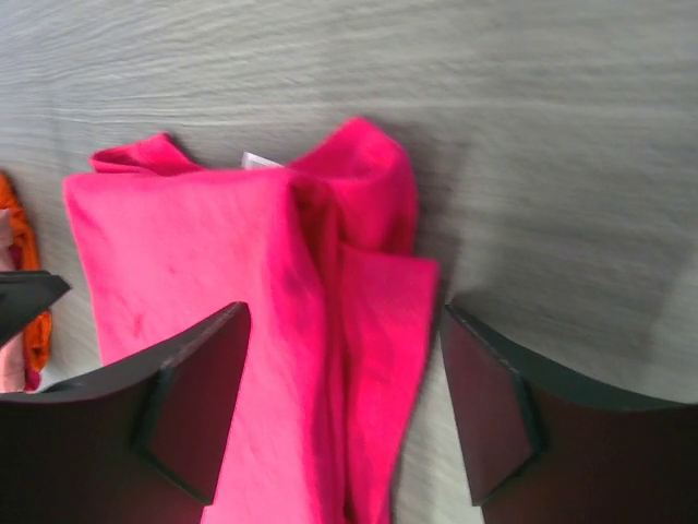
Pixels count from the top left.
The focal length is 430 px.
| claw tip to the small white label distance | 9.2 centimeters. |
| claw tip to the salmon-pink cloth t-shirt at (303, 240) distance | 2.9 centimeters. |
